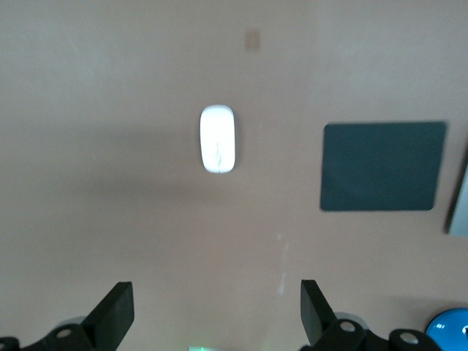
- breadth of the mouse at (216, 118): 59 mm
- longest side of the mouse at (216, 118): 118 mm
